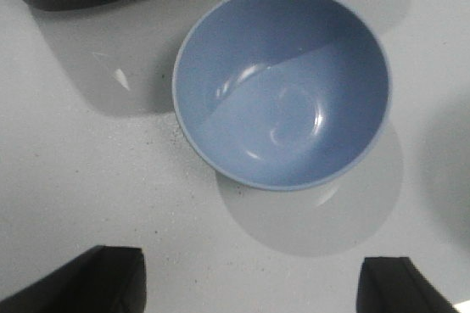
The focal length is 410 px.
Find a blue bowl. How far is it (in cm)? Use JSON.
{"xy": [280, 81], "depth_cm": 32.2}
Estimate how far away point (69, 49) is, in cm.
33.3
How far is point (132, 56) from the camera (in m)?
0.330
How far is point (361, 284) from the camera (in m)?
0.108
